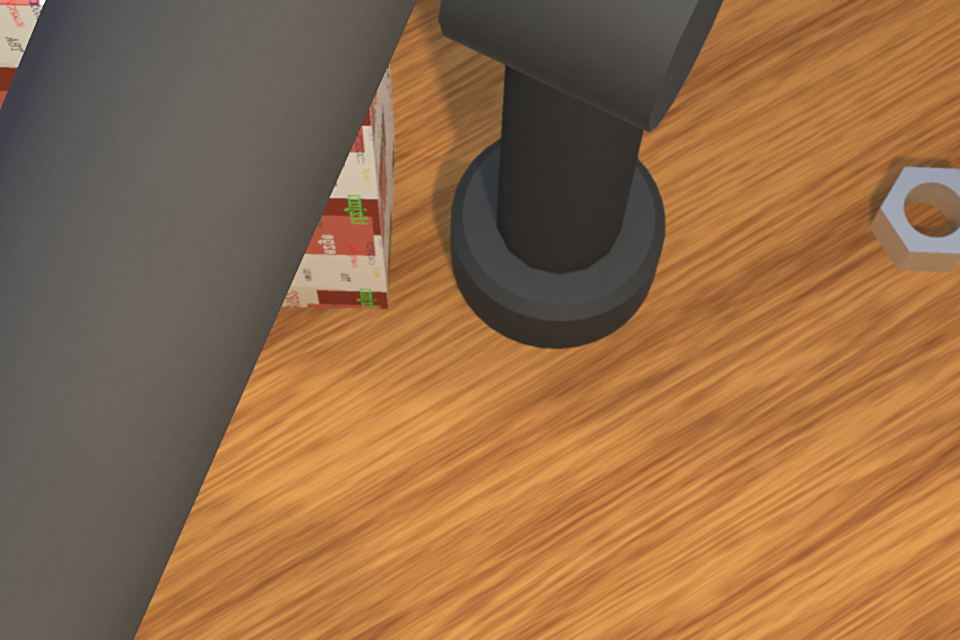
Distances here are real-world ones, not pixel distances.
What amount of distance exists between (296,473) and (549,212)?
0.129 meters

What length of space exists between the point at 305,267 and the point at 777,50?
0.654 ft

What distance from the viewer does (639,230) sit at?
0.576m

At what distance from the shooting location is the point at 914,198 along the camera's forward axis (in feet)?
2.021

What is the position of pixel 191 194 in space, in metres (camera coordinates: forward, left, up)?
(0.203, 0.034, 0.015)

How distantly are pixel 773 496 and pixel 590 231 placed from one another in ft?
0.375

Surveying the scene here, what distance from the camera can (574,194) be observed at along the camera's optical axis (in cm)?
51.3

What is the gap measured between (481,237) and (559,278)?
29 millimetres

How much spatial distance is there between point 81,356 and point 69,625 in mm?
35

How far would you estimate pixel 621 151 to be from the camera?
49.7 centimetres

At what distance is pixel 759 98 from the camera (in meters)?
0.634

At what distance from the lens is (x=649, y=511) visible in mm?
579

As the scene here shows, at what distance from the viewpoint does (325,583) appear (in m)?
0.568

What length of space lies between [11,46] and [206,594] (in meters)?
0.206

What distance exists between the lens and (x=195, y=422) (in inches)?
8.45

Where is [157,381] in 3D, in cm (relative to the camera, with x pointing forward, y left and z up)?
(20.8, 3.9, -0.7)

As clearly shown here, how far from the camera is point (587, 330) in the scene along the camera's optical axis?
58.1cm

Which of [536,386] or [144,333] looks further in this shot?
[536,386]

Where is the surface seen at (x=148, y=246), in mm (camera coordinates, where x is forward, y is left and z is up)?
(203, 39, 9)

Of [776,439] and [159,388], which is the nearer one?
[159,388]
